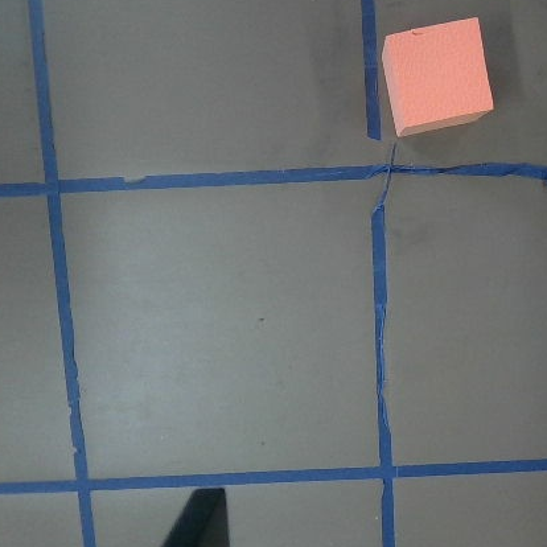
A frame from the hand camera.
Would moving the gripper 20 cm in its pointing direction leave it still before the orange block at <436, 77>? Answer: yes
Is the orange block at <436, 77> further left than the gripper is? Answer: no
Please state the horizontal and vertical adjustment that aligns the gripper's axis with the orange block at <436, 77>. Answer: right: 3.1 cm and up: 16.0 cm
